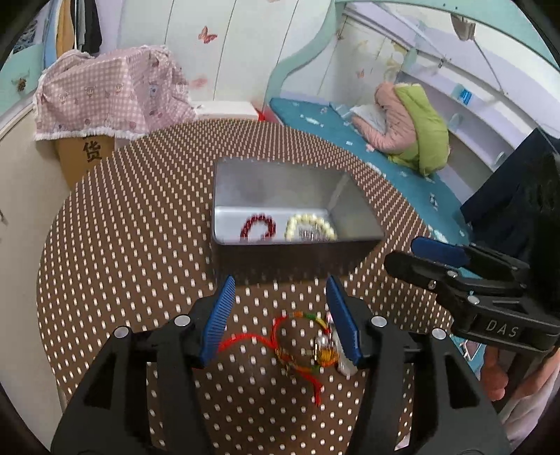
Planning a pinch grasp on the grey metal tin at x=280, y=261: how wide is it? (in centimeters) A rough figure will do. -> About 12 cm.
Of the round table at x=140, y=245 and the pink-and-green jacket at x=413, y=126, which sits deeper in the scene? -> The pink-and-green jacket.
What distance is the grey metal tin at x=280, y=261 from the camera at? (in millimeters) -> About 162 mm.
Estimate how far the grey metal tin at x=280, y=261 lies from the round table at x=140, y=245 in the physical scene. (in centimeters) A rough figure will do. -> About 14 cm.
